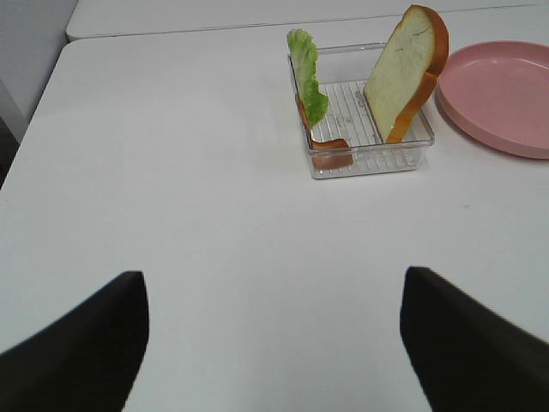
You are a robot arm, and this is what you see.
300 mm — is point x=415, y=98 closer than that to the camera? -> No.
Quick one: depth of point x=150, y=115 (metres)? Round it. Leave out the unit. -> 0.55
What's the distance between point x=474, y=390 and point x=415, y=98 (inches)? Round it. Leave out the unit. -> 16
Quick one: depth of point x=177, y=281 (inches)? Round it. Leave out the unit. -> 16
